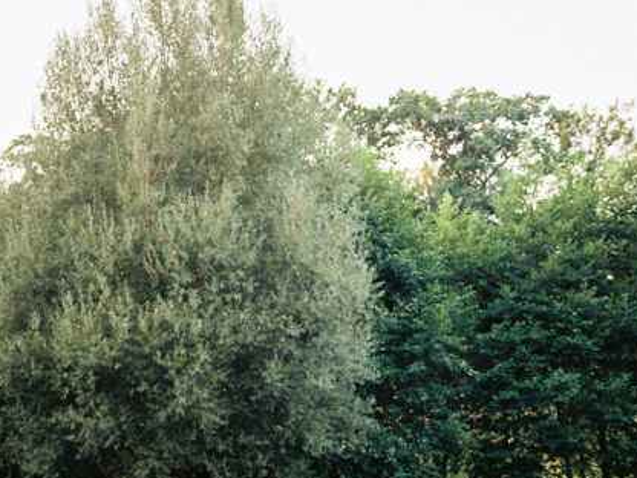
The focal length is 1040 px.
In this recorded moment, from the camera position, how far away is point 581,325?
26169 mm

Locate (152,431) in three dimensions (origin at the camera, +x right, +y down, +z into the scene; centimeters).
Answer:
(-299, 346, 1883)

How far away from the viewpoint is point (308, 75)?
2323 centimetres

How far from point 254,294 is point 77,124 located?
17.6ft

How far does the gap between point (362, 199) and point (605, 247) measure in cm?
685

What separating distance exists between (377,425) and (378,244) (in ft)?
16.3

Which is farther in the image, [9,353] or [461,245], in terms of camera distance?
[461,245]

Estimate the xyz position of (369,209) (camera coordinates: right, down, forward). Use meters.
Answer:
(1.26, -0.73, 25.59)

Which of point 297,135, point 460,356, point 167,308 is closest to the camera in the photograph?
point 167,308

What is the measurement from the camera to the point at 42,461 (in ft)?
63.4

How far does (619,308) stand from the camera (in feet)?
86.0

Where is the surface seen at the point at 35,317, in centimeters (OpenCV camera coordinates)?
(-512, 143, 1904)

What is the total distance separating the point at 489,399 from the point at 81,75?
41.4ft

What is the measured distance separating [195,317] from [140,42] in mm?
6957

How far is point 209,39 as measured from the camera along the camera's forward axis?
22.5 metres

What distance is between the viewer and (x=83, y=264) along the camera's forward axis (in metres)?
19.4

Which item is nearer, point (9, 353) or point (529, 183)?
point (9, 353)

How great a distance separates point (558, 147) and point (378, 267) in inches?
642

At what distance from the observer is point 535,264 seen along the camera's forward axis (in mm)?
27669

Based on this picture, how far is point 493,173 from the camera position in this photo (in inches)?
1552

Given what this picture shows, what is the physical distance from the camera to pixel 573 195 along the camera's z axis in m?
28.5

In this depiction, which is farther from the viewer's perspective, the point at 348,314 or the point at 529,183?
the point at 529,183

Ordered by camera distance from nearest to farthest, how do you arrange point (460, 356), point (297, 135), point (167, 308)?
point (167, 308) → point (297, 135) → point (460, 356)
